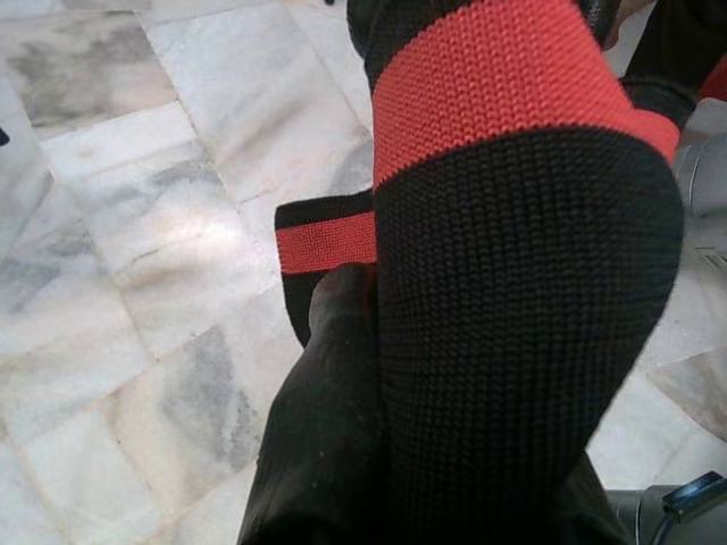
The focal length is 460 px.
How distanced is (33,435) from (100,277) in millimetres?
292

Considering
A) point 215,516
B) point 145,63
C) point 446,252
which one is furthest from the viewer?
point 145,63

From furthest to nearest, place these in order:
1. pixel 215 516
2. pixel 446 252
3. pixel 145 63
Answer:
pixel 145 63 → pixel 215 516 → pixel 446 252

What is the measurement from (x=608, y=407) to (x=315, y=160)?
0.912m

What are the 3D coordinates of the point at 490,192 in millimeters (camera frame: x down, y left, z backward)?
(-9, -15, -55)

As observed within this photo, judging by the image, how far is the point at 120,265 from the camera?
0.884 m

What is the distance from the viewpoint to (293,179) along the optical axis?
0.922 m

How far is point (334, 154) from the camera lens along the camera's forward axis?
36.80 inches

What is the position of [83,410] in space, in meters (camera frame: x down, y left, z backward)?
(0.244, 0.497, -0.806)

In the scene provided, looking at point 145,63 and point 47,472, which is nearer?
point 47,472

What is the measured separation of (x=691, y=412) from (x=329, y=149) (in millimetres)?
831

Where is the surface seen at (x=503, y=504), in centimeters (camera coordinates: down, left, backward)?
(3.2, -1.8, -6.2)

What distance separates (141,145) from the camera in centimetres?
95.7

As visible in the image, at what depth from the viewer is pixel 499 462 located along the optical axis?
0.198 ft

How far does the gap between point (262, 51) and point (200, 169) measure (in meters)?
0.310

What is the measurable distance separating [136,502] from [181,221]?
0.500 meters

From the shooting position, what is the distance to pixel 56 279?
88.1cm

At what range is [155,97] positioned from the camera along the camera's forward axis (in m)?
0.990

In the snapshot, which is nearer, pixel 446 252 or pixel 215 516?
pixel 446 252

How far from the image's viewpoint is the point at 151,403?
80.5 cm

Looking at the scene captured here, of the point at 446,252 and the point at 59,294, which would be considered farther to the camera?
the point at 59,294

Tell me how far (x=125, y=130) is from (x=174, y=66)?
18.1 cm

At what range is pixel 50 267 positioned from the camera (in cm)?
88.9
